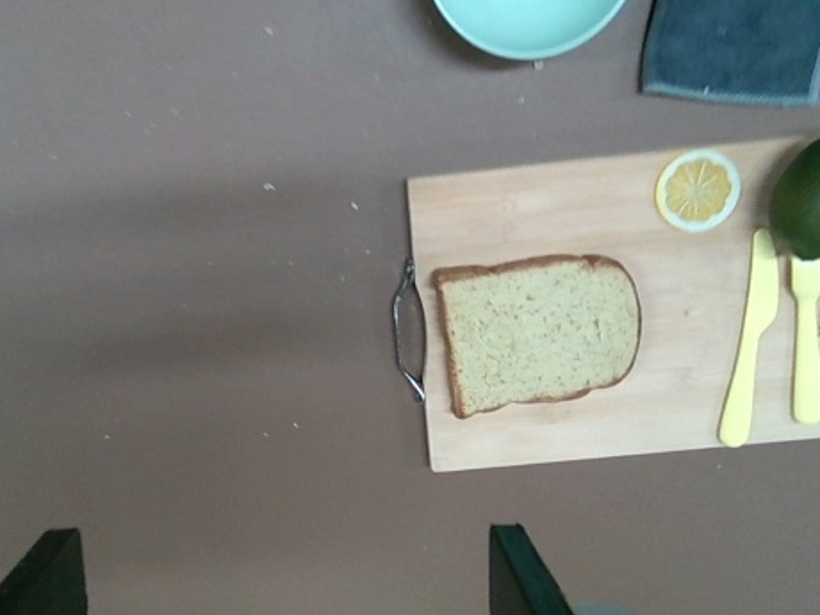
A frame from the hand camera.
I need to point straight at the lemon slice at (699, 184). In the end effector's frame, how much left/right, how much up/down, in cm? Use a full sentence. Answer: The alignment correction needed for the lemon slice at (699, 184) in the end effector's frame is 27.4cm right and 9.4cm up.
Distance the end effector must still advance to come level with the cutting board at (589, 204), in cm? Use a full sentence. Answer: Along the gripper's pointing direction, the cutting board at (589, 204) lies ahead of the fingertips by 34.2cm.
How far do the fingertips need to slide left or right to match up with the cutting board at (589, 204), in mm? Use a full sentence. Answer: The left/right gap between the gripper fingers and the cutting board at (589, 204) measures 198mm right.
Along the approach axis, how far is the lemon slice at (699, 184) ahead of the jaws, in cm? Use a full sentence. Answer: To be level with the lemon slice at (699, 184), the gripper must still advance 33.4cm.
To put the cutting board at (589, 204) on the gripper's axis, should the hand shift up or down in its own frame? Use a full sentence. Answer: In the gripper's frame, the vertical direction toward the cutting board at (589, 204) is up.
